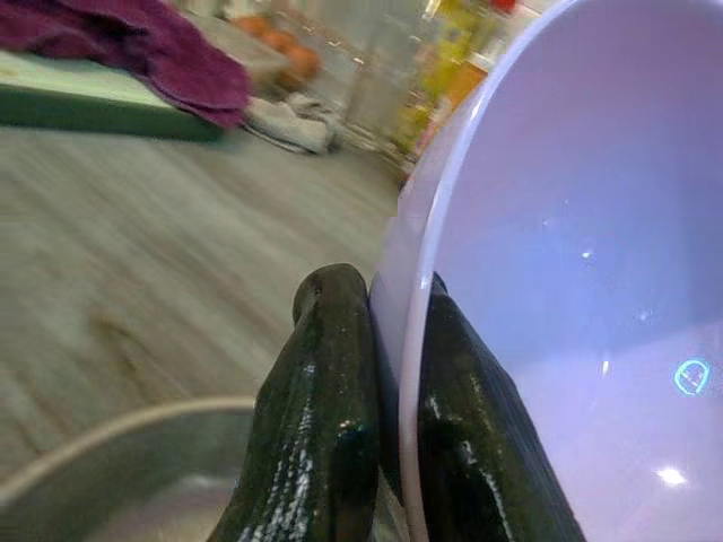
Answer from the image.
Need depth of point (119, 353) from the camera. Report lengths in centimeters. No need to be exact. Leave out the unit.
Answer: 19
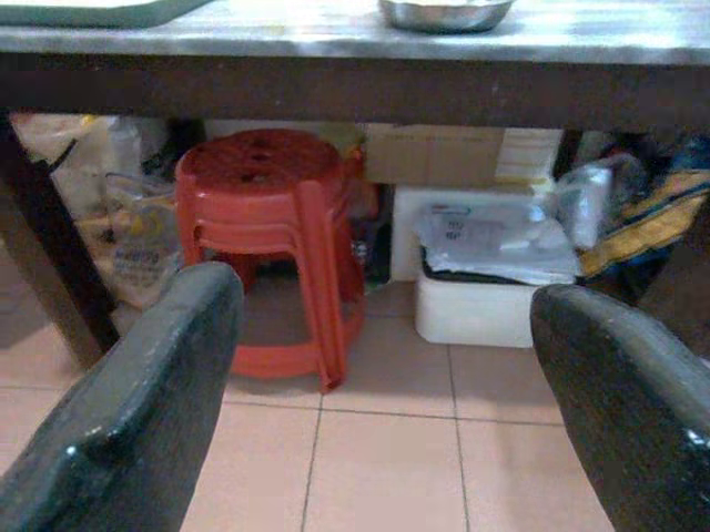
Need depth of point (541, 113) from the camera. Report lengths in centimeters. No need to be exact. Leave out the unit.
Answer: 49
